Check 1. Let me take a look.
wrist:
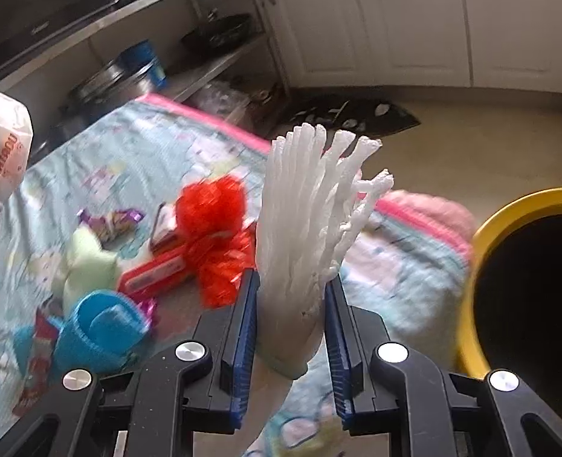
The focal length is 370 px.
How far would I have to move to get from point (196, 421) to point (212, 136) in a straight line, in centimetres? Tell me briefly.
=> Estimated: 46.4 cm.
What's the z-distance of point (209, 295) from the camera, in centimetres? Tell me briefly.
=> Roughly 25.5 cm.
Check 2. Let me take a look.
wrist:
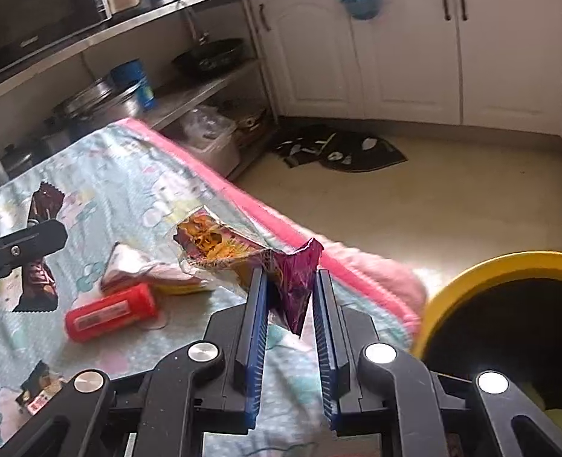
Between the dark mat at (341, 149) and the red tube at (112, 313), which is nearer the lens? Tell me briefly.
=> The red tube sits closer.
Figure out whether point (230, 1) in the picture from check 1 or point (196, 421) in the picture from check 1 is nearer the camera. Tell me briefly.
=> Point (196, 421) in the picture from check 1 is in front.
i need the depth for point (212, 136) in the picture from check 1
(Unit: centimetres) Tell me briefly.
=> 49.5 cm.
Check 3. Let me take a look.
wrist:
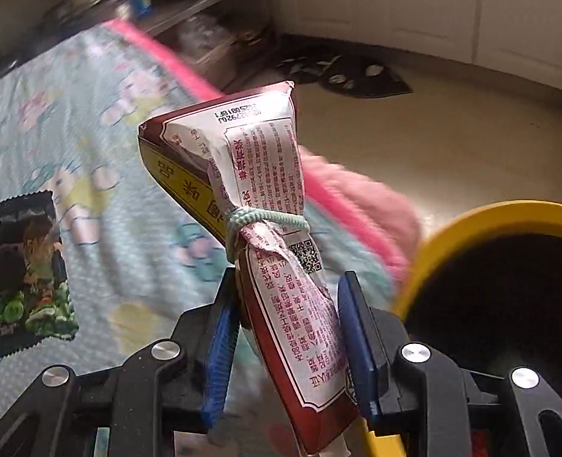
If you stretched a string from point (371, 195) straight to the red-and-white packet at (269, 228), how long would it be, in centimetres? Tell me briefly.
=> I get 14.8 cm.
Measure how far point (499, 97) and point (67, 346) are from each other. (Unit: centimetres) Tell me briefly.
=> Estimated: 144.2 cm.
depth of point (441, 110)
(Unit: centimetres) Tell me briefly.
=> About 114.6 cm from the camera.
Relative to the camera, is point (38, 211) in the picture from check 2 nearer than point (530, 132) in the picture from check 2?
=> Yep.
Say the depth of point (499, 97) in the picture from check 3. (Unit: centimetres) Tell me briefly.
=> Close to 113.9 cm.
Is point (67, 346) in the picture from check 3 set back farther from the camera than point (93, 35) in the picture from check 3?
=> Nope.
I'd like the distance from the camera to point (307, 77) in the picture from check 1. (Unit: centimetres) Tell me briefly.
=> I'd estimate 159.7 cm.
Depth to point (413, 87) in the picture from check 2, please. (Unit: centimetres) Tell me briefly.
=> It's about 129.1 cm away.
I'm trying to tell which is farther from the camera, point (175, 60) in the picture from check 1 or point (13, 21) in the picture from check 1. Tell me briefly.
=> Point (175, 60) in the picture from check 1 sits farther back.
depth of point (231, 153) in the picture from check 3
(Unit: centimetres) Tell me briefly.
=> It's roughly 10.7 cm from the lens.
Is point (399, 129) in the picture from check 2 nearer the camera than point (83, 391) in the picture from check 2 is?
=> Nope.
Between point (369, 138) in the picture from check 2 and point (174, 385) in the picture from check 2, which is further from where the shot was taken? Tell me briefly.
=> Point (369, 138) in the picture from check 2, by depth.
